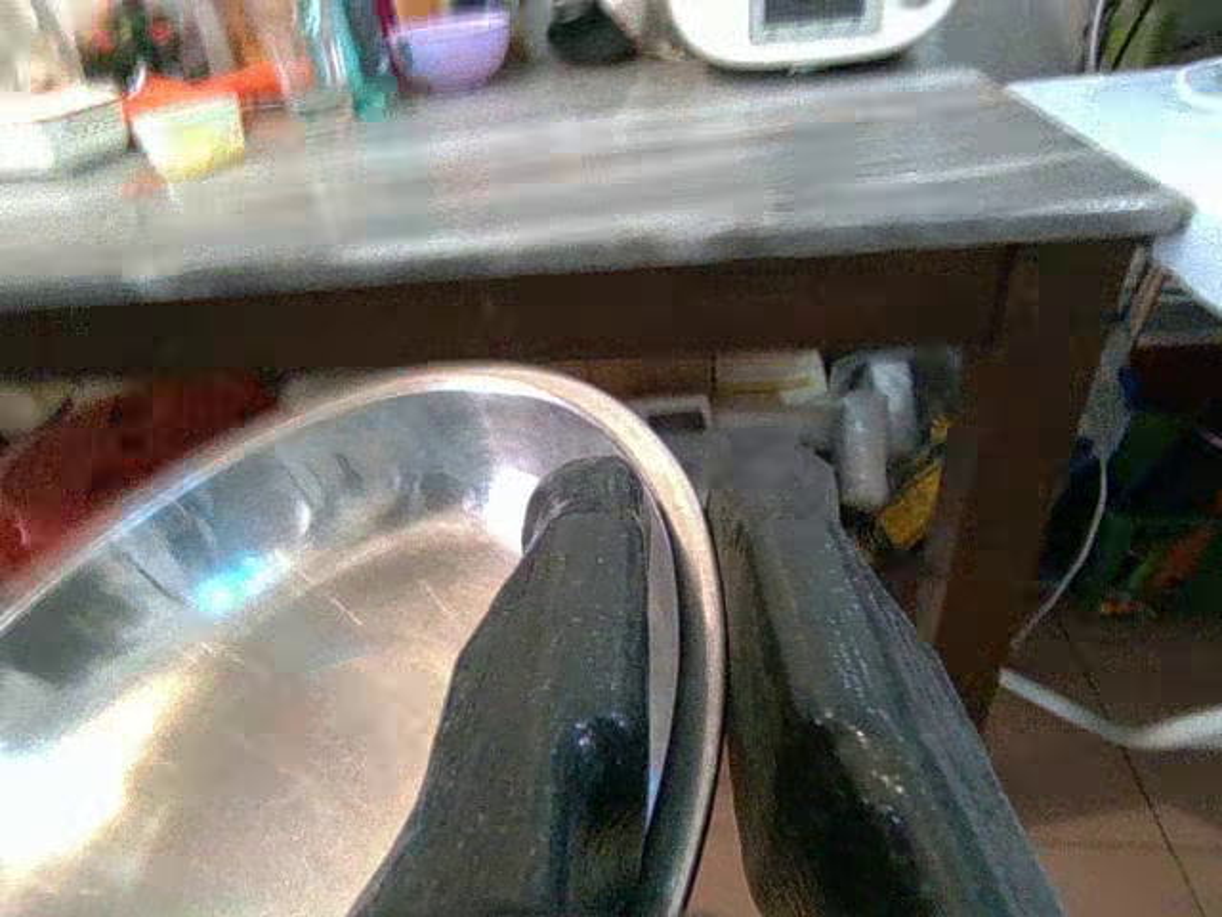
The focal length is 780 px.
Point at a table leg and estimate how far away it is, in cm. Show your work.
Pixel: (1024, 383)
Edge pixels: (948, 455), (1055, 484)
Size in the image = sqrt((1055 - 948)^2 + (484 - 455)^2) = 111 px
Real size: about 7.2 cm
Depth = focal length * real size / size in the image = 780 * 7.2 / 111 = 50.6 cm
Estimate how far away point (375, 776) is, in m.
0.138
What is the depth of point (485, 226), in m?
0.439
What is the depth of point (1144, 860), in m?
0.810
